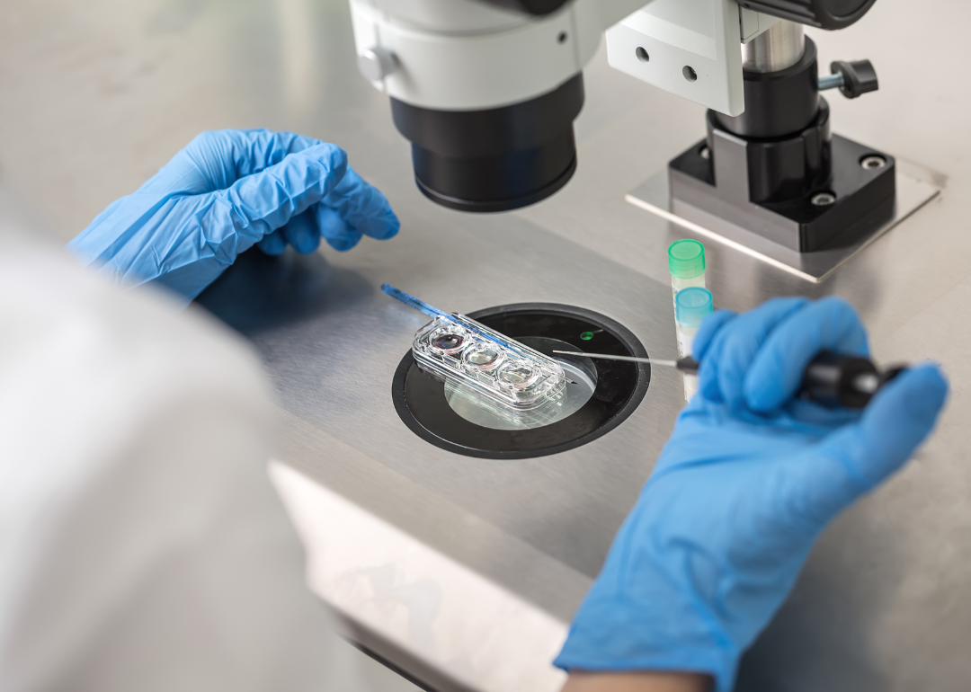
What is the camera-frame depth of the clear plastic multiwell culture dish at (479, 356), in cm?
66.6
